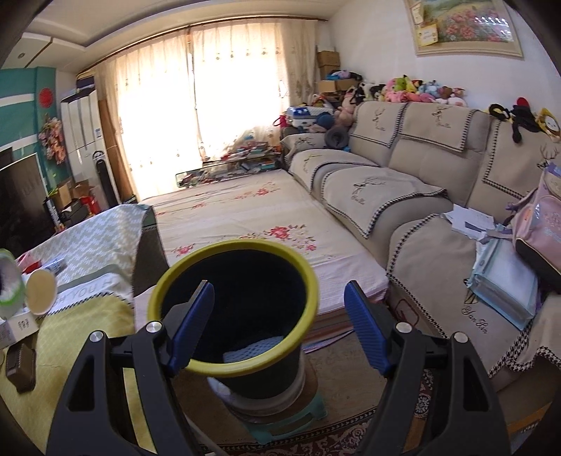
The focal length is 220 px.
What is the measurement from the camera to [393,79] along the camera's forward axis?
4.353 feet

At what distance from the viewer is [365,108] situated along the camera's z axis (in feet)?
5.458

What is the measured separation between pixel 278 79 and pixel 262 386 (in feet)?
9.701

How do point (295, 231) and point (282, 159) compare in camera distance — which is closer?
point (295, 231)

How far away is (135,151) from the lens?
2.250 metres

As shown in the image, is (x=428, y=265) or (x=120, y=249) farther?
(x=428, y=265)

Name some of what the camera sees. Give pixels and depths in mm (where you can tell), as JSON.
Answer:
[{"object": "yellow-clothed table", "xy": [85, 332]}, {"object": "green stool", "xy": [281, 421]}, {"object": "brown box", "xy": [21, 365]}, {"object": "beige sofa", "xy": [421, 196], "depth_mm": 857}, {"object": "carton", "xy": [18, 324]}, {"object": "bin", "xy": [224, 249], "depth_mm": 355}]

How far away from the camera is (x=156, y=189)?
2536 mm

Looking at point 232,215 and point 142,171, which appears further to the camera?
point 142,171

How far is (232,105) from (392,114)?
1.875 meters

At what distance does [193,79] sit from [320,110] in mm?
1605

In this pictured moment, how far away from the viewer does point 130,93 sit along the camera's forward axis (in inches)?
72.71

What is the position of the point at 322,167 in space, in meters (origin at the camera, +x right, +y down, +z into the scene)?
(0.313, -0.445, 1.470)

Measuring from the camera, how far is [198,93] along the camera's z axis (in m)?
2.135

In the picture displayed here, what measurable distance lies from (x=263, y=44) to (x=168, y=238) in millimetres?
2547

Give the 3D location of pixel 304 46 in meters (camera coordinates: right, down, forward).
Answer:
(0.334, -2.401, 2.048)

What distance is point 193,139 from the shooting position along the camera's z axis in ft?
7.937

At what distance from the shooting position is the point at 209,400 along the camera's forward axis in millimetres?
617
